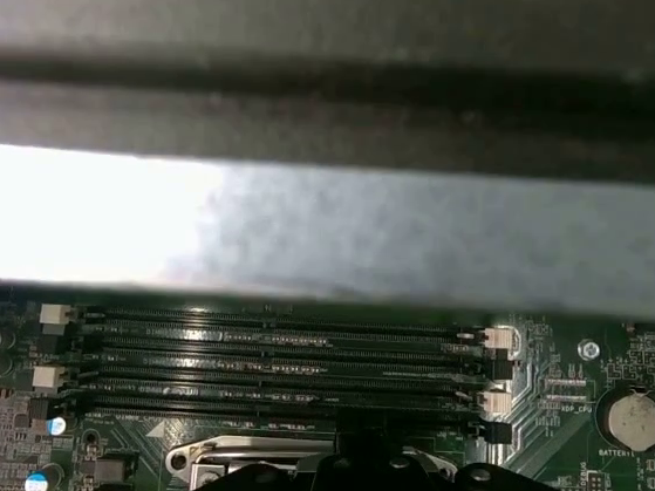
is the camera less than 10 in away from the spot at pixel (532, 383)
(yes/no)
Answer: yes
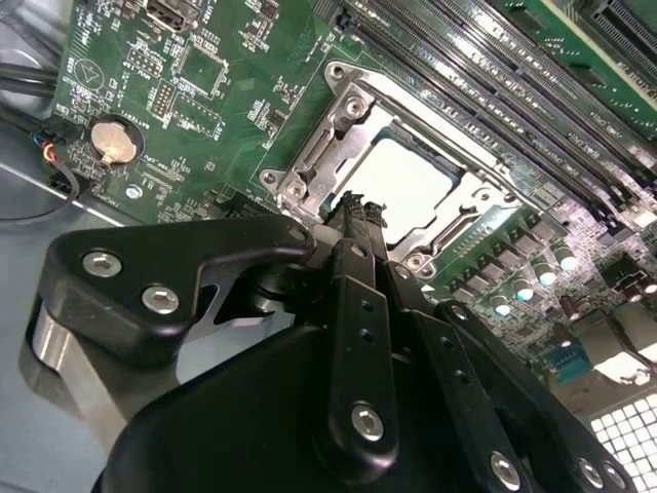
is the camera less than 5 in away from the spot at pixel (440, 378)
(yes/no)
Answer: yes
